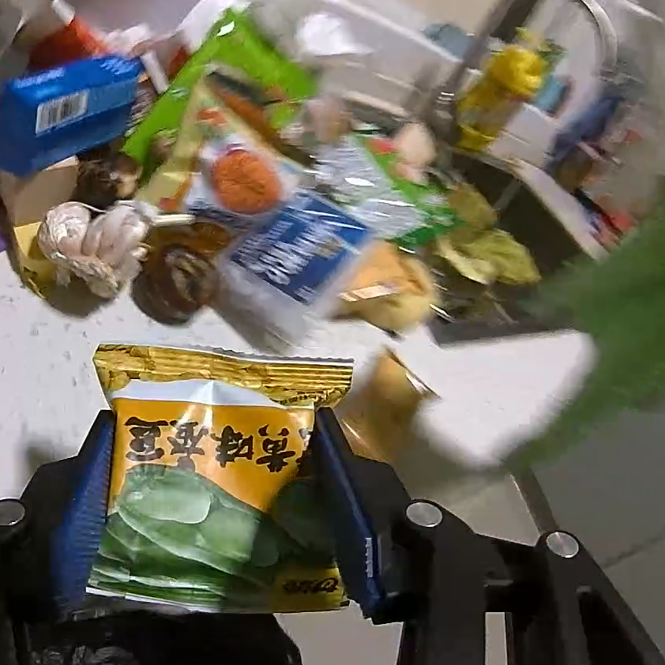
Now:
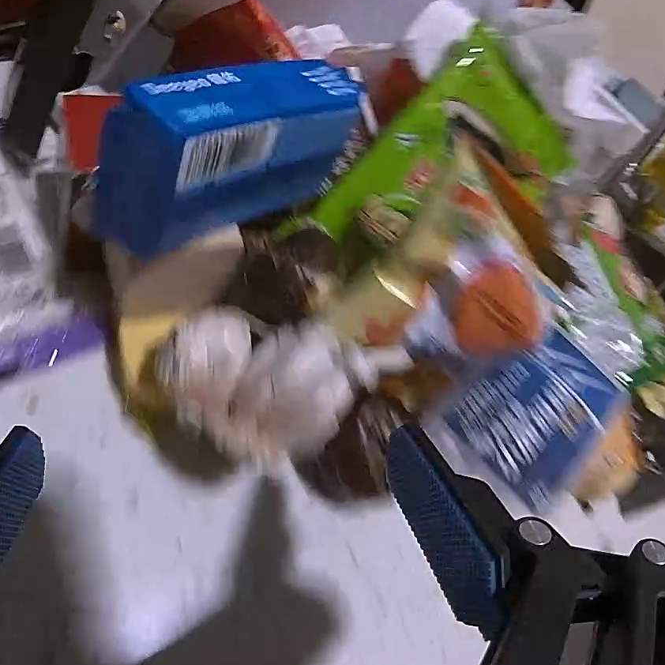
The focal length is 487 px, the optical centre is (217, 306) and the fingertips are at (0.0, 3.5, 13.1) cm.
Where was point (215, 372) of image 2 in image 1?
[70, 237]
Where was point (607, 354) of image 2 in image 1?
[383, 220]
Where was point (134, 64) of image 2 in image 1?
[4, 73]
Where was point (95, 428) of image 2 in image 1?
[6, 295]
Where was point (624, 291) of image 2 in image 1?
[400, 177]
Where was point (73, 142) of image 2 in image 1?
out of view
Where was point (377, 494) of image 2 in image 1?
[195, 308]
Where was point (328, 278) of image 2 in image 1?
[131, 177]
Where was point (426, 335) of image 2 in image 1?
[198, 200]
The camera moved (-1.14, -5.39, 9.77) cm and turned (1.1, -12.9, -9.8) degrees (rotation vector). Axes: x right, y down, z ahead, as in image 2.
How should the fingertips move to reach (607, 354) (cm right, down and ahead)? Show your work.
Same point in image 1: (383, 220)
Lens distortion: too large to triangulate
Depth ≈ 20.0 cm
Right of the camera ≈ 21.2 cm
Down from the camera ≈ 2.6 cm
From the fingertips = (right, down, depth) - fingertips = (21.2, 2.6, 20.0) - (0.0, 3.5, 13.1) = (21.2, -0.9, 6.9) cm
If I closed now, would that point be between the fingertips? no
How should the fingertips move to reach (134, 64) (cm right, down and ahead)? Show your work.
Same point in image 1: (4, 73)
Lens distortion: too large to triangulate
Depth ≈ 18.7 cm
Right of the camera ≈ -3.5 cm
Down from the camera ≈ -10.3 cm
From the fingertips = (right, down, depth) - fingertips = (-3.5, -10.3, 18.7) - (0.0, 3.5, 13.1) = (-3.5, -13.8, 5.6) cm
If I closed now, would that point be between the fingertips? no
